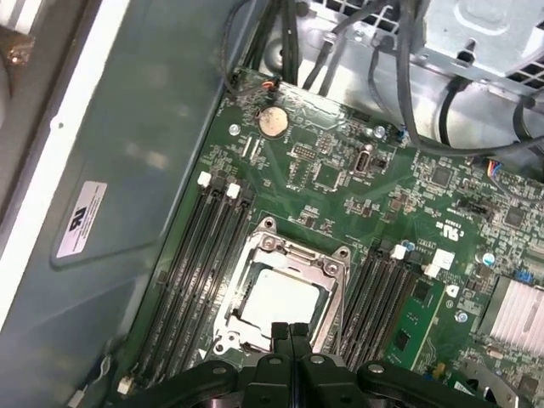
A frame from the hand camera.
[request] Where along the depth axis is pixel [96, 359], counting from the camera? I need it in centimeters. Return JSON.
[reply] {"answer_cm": 20.8}
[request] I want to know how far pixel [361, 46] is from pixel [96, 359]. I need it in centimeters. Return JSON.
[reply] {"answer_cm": 28.0}
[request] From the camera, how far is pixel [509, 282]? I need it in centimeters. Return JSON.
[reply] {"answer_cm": 22.3}
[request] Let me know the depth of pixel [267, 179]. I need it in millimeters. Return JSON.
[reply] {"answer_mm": 236}
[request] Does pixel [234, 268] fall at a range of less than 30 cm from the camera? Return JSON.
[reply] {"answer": true}
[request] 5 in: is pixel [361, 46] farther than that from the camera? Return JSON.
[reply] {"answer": true}
